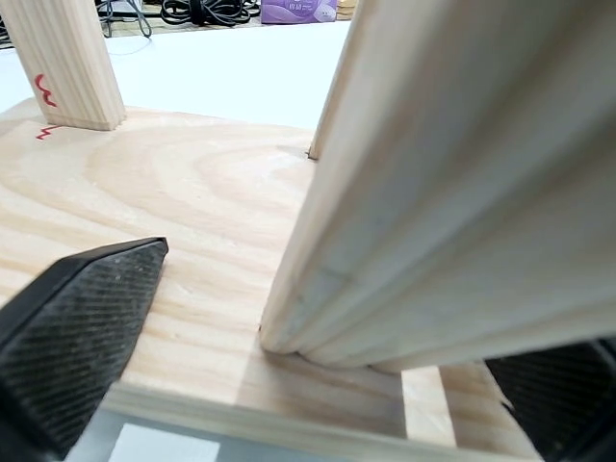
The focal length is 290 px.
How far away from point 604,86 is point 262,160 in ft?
0.452

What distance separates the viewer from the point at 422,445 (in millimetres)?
72

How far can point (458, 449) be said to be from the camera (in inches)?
2.86

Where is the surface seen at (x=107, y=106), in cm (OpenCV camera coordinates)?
(-10.7, -7.2, 15.6)

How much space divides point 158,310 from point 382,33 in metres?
0.088

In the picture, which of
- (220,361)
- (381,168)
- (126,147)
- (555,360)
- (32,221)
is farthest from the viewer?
(126,147)

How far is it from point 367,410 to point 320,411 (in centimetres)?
1.2

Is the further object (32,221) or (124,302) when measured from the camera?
(32,221)

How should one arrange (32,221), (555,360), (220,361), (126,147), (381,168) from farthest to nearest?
(126,147)
(32,221)
(220,361)
(555,360)
(381,168)

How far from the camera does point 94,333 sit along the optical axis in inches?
2.45

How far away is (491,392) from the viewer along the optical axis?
0.262 feet

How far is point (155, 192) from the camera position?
4.94 inches

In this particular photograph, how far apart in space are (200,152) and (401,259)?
5.39 inches

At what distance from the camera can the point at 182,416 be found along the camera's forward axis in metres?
0.076

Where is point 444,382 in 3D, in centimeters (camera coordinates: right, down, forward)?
(3.8, 3.9, 8.0)

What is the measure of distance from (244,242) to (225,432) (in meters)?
0.060

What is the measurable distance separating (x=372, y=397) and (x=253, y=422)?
31mm

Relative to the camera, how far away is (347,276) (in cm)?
4.7

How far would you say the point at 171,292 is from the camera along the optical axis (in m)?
0.092

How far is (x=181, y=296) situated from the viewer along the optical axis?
9.1cm

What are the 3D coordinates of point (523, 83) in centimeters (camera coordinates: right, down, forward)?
(2.0, -1.4, 2.7)

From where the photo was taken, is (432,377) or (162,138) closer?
(432,377)
